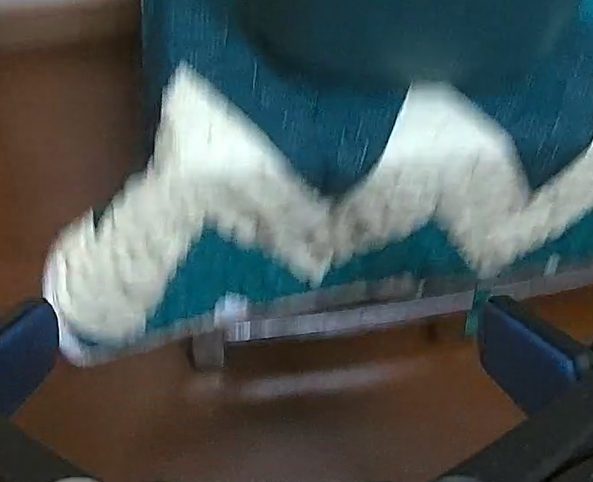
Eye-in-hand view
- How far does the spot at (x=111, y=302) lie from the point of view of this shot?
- 0.387 m
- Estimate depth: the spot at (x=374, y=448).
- 0.663 m
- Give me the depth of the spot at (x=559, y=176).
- 0.406 m
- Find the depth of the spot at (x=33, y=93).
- 0.830 m
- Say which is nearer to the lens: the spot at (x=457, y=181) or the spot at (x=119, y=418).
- the spot at (x=457, y=181)
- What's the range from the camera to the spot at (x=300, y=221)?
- 0.398 m
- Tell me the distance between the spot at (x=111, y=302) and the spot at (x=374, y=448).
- 0.383 m
